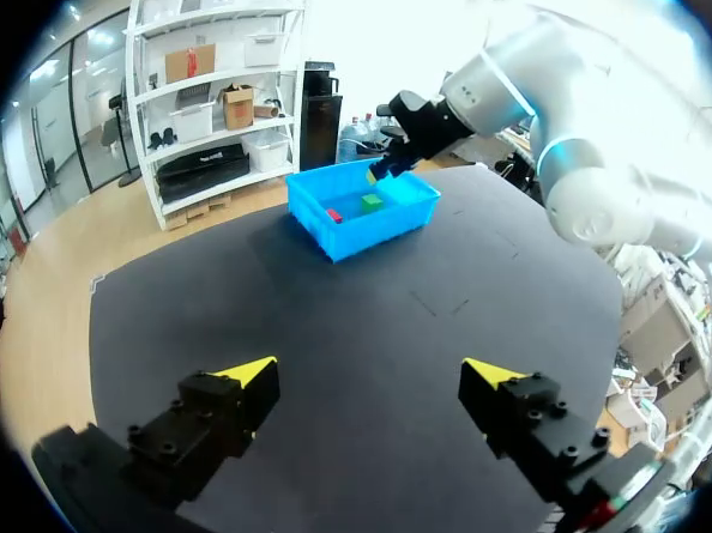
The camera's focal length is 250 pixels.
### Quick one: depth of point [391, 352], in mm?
284 millimeters

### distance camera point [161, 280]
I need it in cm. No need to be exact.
31 centimeters

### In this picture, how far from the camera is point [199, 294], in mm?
307 millimeters

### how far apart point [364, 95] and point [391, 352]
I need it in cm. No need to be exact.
252 centimeters

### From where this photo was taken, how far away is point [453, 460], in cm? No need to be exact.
19 centimeters

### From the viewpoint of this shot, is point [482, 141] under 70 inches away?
no

